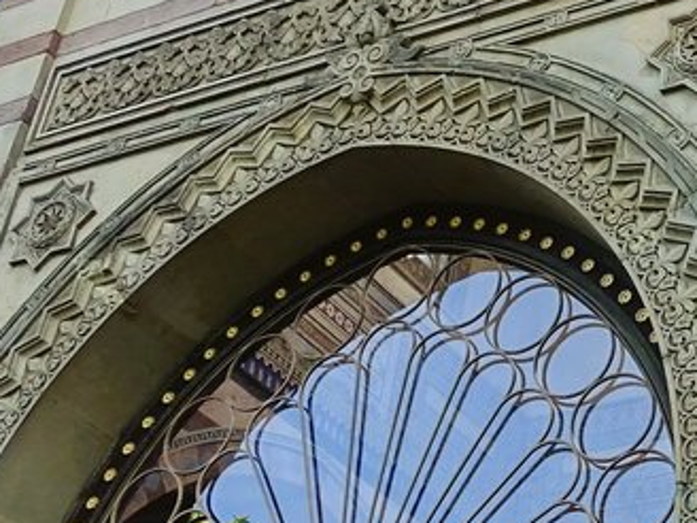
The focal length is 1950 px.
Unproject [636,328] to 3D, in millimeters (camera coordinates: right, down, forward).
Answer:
(1013, 236, 6825)

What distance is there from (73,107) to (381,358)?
2.16 meters

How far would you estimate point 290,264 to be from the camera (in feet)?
26.5

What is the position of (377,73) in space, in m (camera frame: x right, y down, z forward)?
(0.11, -0.74, 7.72)

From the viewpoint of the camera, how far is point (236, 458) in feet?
25.1

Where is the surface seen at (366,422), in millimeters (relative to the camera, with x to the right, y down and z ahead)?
(68, 607, 7393)

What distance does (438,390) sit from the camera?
7253 millimetres

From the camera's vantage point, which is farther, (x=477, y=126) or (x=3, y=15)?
(x=3, y=15)

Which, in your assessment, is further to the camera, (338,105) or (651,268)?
(338,105)

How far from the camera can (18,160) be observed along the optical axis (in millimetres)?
8736

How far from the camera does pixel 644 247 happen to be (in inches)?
255

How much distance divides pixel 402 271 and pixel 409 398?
67 centimetres

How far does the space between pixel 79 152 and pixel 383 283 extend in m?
1.59

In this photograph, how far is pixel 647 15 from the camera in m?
7.18

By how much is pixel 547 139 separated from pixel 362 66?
1050mm

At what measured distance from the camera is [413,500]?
707cm

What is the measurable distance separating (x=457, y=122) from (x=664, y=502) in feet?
5.82

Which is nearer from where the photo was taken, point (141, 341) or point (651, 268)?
point (651, 268)

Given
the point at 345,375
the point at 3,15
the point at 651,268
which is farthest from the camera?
the point at 3,15

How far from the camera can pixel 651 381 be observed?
21.9 feet

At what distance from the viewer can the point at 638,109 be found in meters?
6.88

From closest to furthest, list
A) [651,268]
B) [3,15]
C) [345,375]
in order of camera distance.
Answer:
1. [651,268]
2. [345,375]
3. [3,15]

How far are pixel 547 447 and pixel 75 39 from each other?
3503 millimetres
